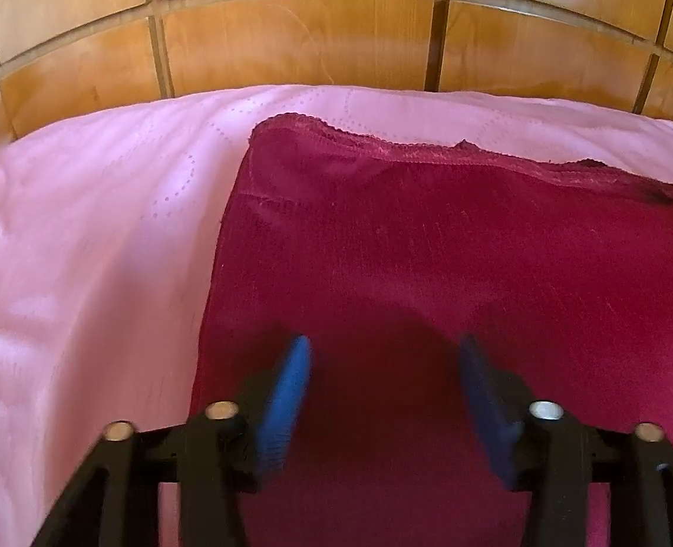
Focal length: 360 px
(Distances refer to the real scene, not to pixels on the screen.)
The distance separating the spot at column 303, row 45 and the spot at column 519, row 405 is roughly 46.2 centimetres.
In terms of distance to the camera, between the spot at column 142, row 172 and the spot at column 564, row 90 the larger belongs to the spot at column 564, row 90.
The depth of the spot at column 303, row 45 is 39.6 centimetres.
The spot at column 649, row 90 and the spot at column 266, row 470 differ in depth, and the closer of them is the spot at column 266, row 470.
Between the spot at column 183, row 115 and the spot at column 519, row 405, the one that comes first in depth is the spot at column 519, row 405.
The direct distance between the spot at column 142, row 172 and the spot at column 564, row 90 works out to 55.7 centimetres.
